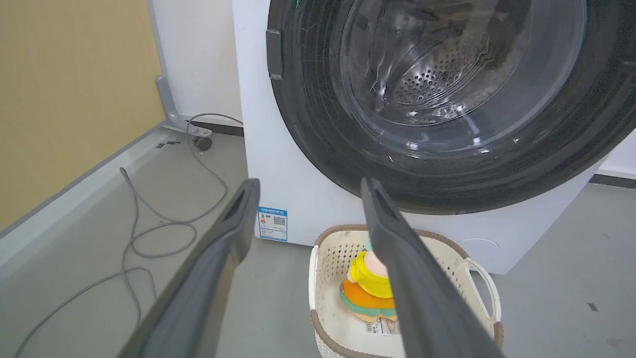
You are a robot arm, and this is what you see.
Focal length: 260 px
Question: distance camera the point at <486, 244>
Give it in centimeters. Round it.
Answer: About 54 cm.

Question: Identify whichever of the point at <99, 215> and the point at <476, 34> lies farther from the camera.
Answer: It's the point at <99, 215>.

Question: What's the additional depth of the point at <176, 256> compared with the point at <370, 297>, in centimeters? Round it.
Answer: Depth difference is 13 cm.

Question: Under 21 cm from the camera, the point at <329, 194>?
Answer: No.

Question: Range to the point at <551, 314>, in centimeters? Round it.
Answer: The depth is 56 cm.

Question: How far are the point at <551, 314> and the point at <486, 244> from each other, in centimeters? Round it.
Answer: It comes to 24 cm.

